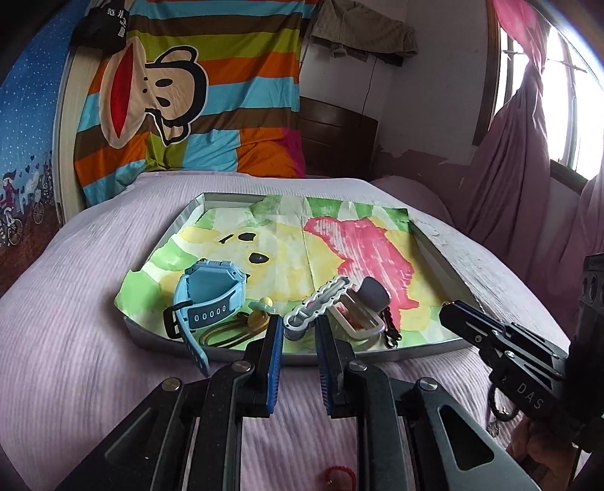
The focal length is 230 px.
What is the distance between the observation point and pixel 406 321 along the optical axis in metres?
0.222

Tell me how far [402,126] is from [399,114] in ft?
0.373

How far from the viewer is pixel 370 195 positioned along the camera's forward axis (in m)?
0.452

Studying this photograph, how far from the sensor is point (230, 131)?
1056mm

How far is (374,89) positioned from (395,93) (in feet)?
0.531

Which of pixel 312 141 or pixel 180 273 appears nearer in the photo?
pixel 180 273

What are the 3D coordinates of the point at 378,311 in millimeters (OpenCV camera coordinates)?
(67, 40, 184)

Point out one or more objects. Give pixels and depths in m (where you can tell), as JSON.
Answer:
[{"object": "striped monkey blanket", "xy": [181, 98], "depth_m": 0.930}, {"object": "small yellow bead charm", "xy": [259, 321], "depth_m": 0.180}, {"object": "white beaded bracelet", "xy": [317, 304]}, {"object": "shallow grey tray", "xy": [377, 353], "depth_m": 0.155}, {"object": "blue watch", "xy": [210, 298]}, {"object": "pale rectangular buckle", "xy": [358, 321], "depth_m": 0.178}]

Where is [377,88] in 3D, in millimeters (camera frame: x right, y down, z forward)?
(596, -1316, 1319)

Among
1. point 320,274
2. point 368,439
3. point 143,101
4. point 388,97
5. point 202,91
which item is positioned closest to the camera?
point 368,439

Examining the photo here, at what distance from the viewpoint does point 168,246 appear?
22.6 centimetres

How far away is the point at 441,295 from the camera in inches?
10.39

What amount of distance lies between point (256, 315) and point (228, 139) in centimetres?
114.5

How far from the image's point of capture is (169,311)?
0.130 metres

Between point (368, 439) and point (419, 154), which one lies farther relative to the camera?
point (419, 154)

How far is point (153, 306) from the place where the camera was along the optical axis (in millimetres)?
170

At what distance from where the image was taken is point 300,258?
0.930ft

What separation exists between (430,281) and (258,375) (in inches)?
11.35
